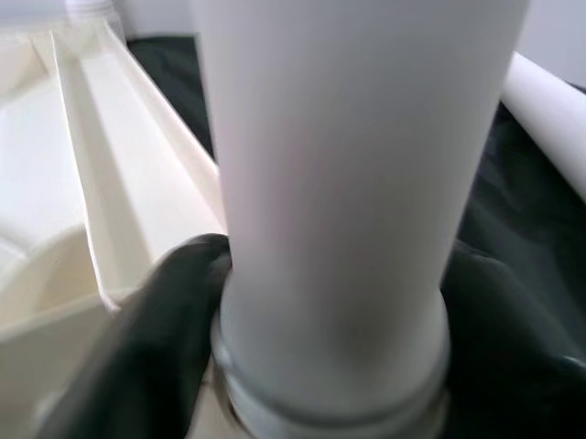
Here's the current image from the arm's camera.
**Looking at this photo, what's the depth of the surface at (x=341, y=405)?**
57 mm.

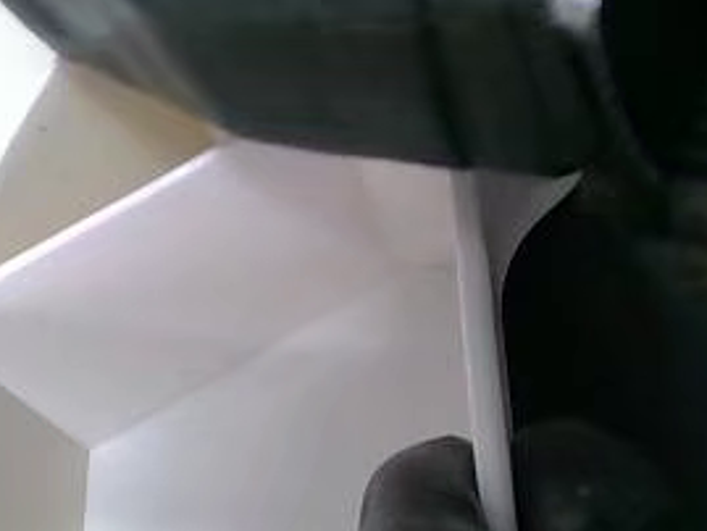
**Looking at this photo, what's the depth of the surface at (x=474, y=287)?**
91 mm.

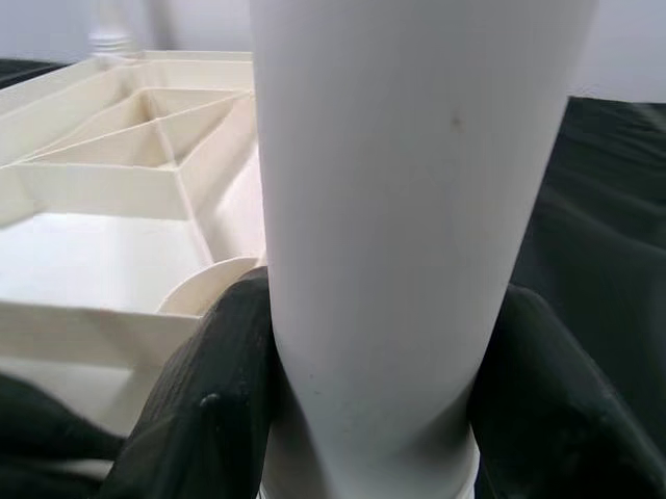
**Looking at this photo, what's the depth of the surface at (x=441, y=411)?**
62 mm.

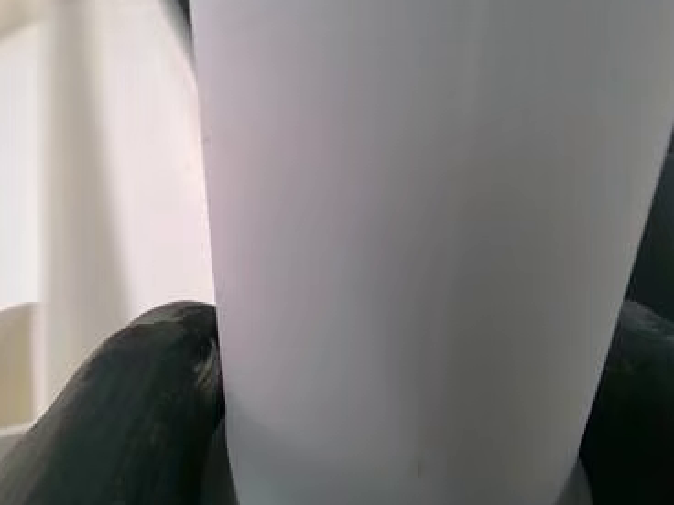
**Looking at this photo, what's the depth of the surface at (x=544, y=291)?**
55 mm.

